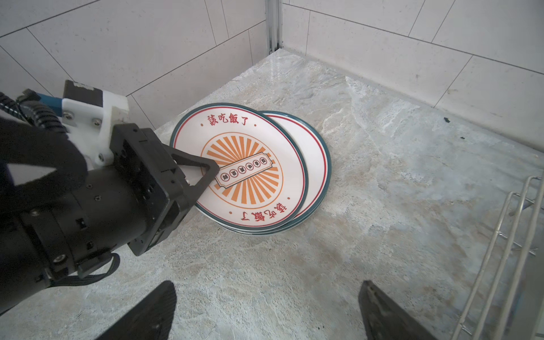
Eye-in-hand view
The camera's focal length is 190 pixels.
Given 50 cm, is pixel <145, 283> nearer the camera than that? yes
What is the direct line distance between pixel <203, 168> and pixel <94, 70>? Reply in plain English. roughly 28.3 cm
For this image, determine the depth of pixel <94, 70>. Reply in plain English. Around 32.0 cm.
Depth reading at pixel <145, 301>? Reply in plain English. The depth is 7.9 cm.
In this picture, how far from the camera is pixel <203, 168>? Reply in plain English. It's 22.4 cm away.
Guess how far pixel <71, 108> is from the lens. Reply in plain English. Looks like 15.2 cm.
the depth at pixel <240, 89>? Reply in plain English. Around 41.6 cm.
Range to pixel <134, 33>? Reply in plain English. It's roughly 33.0 cm from the lens.
